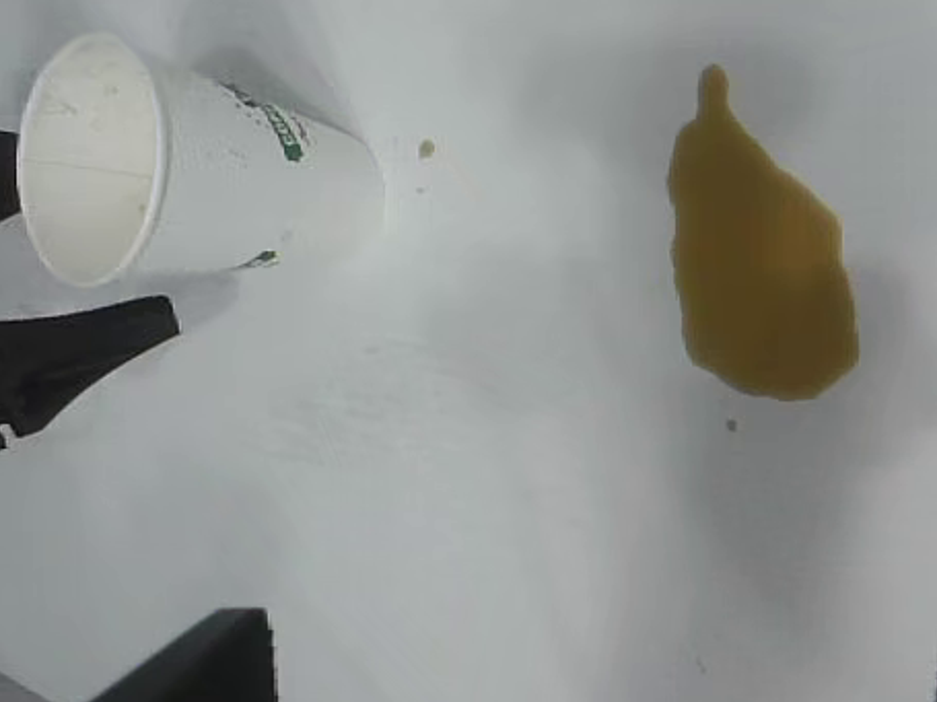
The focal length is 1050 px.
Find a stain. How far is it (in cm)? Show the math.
Pixel: (756, 246)
Opposite edges: (738, 123), (781, 397)
Span in the image = √((781 - 738)² + (397 - 123)²) = 277 px
True span ≈ 9.3 cm
Depth = focal length · true span / span in the image = 1050 · 9.3 / 277 = 35.3 cm
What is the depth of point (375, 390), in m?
0.446
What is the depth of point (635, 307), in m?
0.378
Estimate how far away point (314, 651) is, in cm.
46.5
